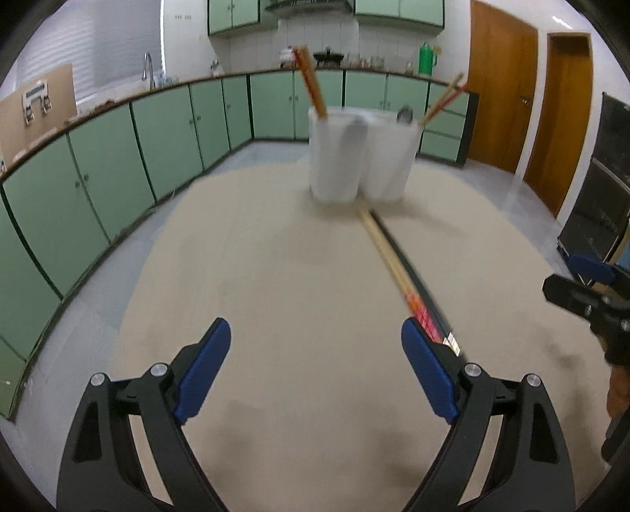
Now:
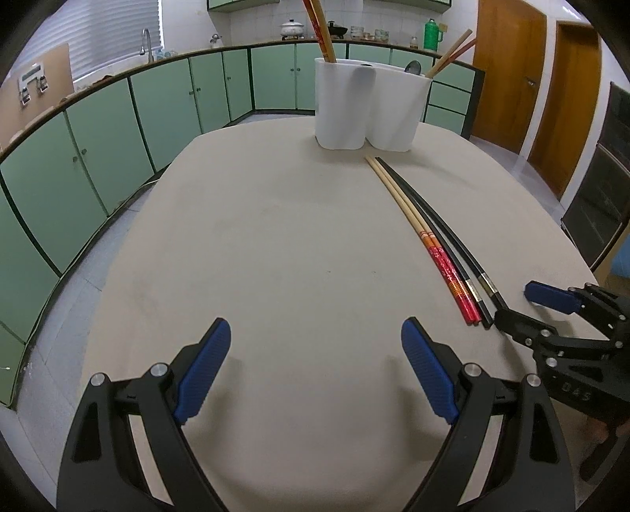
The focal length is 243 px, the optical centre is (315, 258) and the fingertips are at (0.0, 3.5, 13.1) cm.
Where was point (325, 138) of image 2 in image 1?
[319, 192]
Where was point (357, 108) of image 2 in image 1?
[350, 164]
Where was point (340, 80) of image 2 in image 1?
[333, 138]
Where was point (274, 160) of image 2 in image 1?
[272, 216]
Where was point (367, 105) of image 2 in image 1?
[359, 161]
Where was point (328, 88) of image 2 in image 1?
[322, 145]
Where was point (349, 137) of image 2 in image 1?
[342, 191]
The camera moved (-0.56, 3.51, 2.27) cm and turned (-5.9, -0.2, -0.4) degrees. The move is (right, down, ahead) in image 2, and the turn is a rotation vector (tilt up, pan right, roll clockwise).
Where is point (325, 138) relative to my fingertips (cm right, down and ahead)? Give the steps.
Same point in image 1: (319, 192)
Lens distortion: too large to triangulate
Estimated depth ~ 29.8 cm
Right of the camera ~ 1.2 cm
Down from the camera ~ -16.2 cm
From the fingertips = (right, down, depth) - fingertips = (1.2, -16.2, 29.8) - (0.0, 3.5, 13.1) = (1.2, -19.7, 16.7) cm
Is that point where the fingertips would close? no
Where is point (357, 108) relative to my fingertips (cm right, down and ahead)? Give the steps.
Same point in image 1: (350, 164)
Lens distortion: too large to triangulate
Estimated depth ~ 25.7 cm
Right of the camera ~ 5.2 cm
Down from the camera ~ -18.7 cm
From the fingertips = (right, down, depth) - fingertips = (5.2, -18.7, 25.7) - (0.0, 3.5, 13.1) = (5.2, -22.2, 12.6) cm
Is that point where the fingertips would close? no
